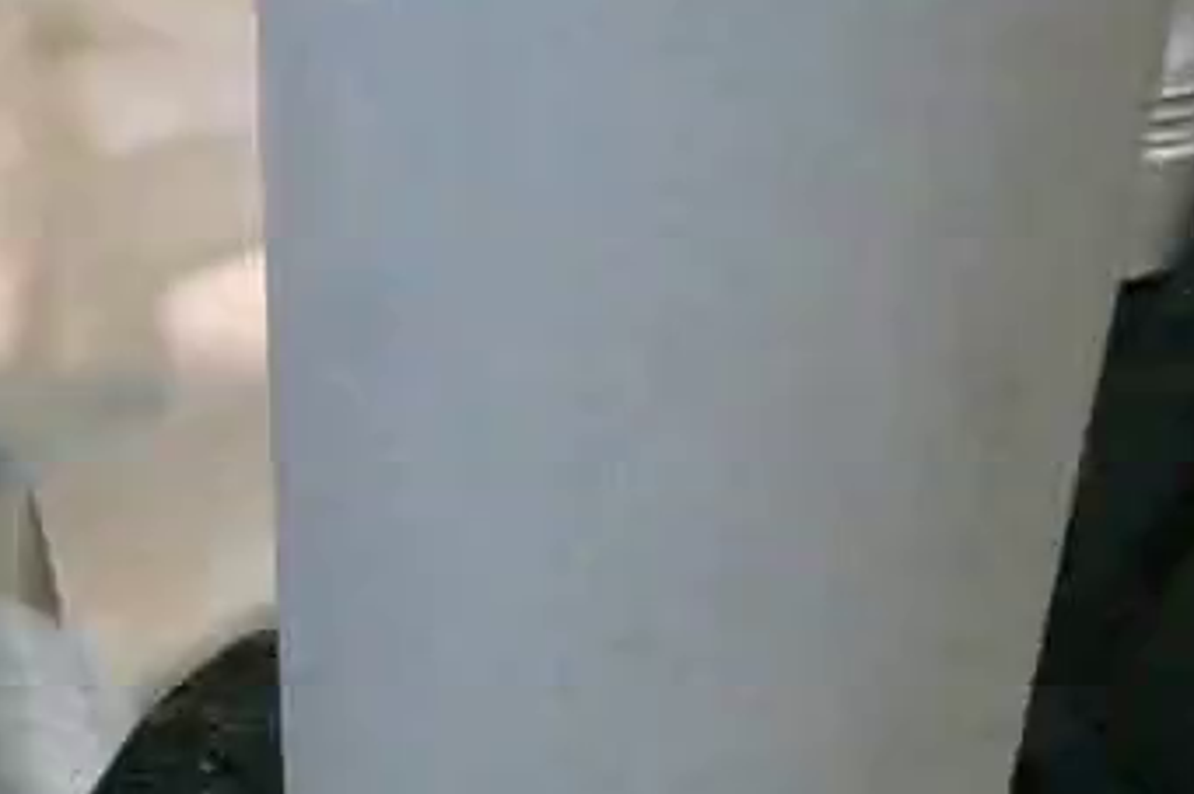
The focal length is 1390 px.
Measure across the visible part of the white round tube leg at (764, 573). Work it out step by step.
Actual size ~ 3.4 cm
Endpoints: (281, 573), (1052, 573)
Size in pixels = 1052 - 281 = 771 px
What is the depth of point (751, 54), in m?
0.04
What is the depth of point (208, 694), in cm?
7.7
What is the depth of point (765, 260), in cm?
4.7
